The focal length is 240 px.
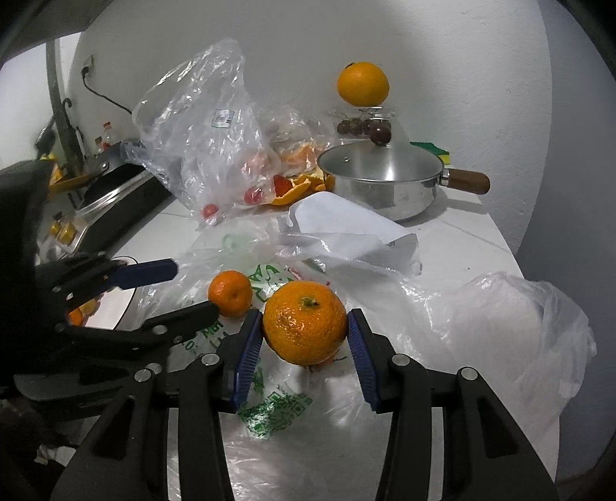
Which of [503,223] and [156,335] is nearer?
[156,335]

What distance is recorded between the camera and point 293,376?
0.152 m

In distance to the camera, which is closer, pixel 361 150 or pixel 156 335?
pixel 156 335

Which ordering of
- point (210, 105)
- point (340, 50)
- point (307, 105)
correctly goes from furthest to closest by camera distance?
point (307, 105) > point (340, 50) > point (210, 105)

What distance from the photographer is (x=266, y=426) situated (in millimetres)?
124

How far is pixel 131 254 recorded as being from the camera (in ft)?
1.060

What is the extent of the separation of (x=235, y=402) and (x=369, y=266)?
100mm

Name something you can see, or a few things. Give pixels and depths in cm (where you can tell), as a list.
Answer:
- stove (108, 200): 33.6 cm
- crumpled bag (508, 328)
- printed plastic bag (277, 412): 13.1 cm

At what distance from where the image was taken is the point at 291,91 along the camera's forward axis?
46.3 cm

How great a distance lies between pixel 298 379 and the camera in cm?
14.9

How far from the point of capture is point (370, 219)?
0.555 ft

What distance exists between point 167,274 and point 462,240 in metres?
0.304

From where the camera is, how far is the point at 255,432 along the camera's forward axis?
12.1 centimetres

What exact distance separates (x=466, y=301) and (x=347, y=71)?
412 millimetres

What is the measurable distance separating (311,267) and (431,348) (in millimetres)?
106

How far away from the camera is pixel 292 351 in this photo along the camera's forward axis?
0.101 meters

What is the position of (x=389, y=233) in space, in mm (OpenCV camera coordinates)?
(63, -13, 167)

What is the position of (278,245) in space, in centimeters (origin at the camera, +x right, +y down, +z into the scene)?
(-1.9, -0.5, 17.0)
